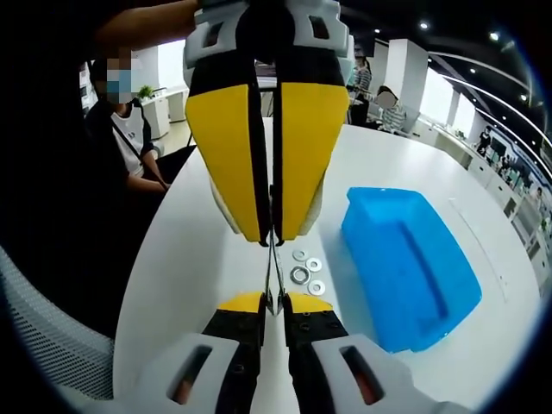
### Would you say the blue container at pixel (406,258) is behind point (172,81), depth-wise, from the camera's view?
no

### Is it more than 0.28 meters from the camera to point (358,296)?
no

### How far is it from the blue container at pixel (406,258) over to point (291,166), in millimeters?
That's roughly 208 millimeters.

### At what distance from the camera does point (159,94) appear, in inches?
Roughly 103.6 inches from the viewpoint.

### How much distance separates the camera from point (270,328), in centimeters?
It's 12.4 centimeters away.

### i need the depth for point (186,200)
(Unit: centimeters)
The camera is 23.2 centimeters from point (186,200).

